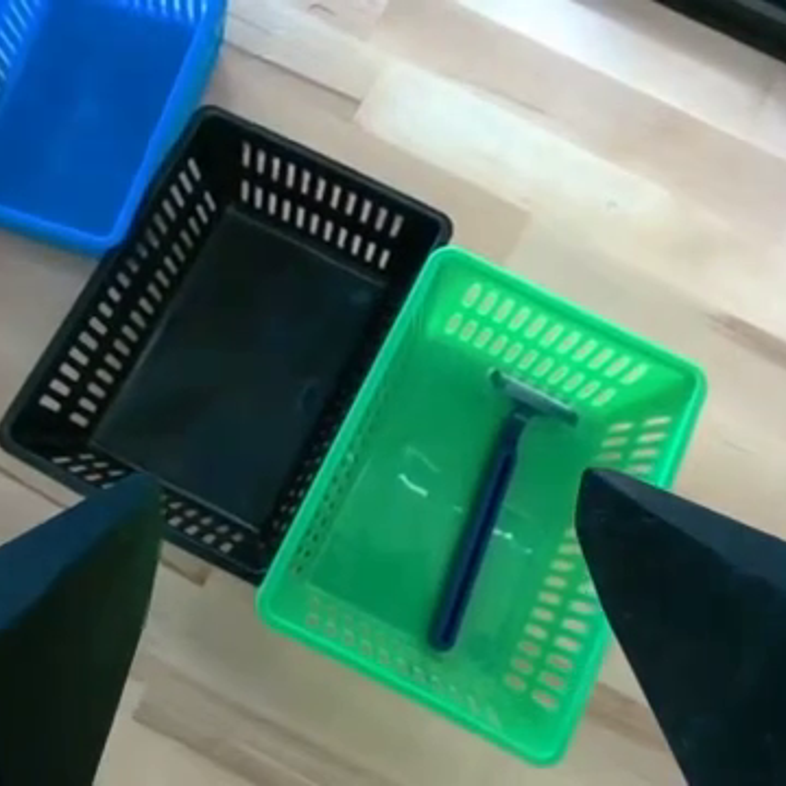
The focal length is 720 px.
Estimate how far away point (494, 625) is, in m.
0.294
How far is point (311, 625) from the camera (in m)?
0.246
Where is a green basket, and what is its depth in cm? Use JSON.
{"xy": [586, 374], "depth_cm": 29.3}
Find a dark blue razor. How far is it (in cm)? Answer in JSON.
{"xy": [487, 514], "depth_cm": 30.1}
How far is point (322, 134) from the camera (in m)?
0.343
